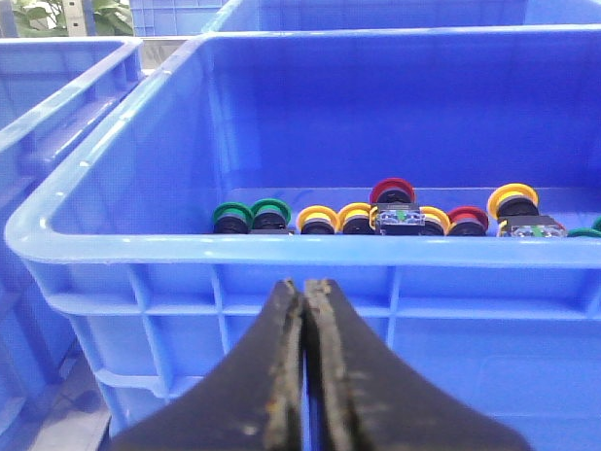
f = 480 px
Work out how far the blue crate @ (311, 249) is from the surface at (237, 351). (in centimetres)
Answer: It's about 8.5 cm.
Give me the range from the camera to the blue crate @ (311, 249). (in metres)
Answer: About 0.164 m from the camera.
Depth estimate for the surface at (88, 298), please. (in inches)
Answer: Estimated at 7.2 in.
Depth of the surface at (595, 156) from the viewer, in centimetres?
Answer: Around 46.6 cm.
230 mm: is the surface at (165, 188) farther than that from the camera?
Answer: yes
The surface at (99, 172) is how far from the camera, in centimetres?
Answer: Depth: 22.7 cm.
